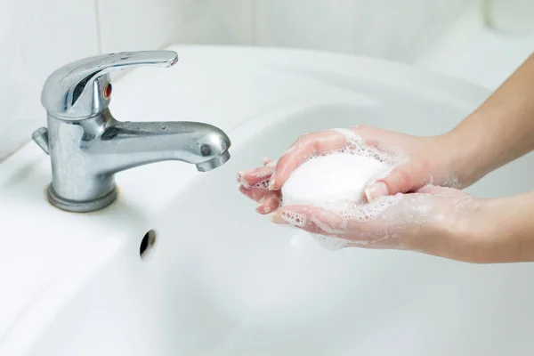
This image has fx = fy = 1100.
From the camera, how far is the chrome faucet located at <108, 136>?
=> The camera is 0.843 m from the chrome faucet located at <108, 136>.
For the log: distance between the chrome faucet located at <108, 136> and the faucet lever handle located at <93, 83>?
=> Close to 0.047 m.
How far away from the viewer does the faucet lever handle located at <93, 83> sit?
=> 0.818 m or so.
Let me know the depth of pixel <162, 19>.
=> It's roughly 1.112 m from the lens.
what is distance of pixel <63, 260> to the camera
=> Roughly 0.812 m.
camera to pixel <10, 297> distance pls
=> Close to 0.773 m.
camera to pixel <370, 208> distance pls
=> Around 0.825 m.
